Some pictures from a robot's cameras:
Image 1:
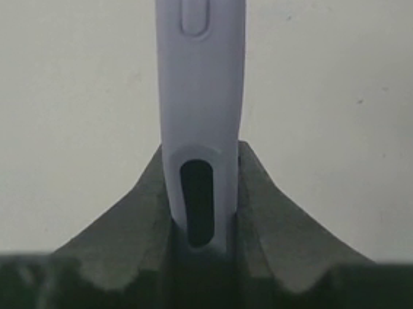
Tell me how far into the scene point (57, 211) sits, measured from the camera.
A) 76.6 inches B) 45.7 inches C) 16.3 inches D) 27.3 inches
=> C
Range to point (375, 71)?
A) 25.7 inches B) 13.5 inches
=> B
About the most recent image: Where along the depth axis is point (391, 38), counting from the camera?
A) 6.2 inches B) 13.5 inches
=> B
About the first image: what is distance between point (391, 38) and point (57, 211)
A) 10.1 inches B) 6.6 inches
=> A
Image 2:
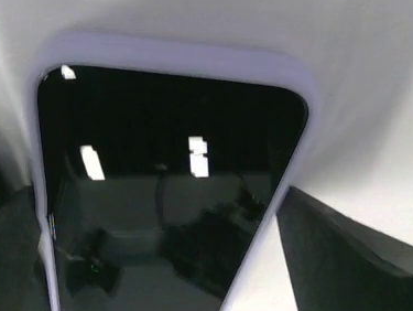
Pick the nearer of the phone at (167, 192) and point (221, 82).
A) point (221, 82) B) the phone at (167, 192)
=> A
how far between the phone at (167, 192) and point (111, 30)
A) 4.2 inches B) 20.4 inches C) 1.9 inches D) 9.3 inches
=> C
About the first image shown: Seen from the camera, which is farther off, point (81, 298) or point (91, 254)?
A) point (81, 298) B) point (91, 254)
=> B
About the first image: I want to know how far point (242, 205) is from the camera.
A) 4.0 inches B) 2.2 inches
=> A
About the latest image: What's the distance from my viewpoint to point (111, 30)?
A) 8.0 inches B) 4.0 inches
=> B
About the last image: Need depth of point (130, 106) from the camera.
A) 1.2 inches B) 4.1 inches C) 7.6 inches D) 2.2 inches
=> B
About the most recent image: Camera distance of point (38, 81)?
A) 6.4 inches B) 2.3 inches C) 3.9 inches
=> C
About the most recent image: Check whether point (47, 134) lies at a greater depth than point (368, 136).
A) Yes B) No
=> B
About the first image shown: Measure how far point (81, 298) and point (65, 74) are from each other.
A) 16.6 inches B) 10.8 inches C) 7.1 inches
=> A
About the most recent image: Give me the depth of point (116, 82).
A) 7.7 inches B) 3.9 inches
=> B
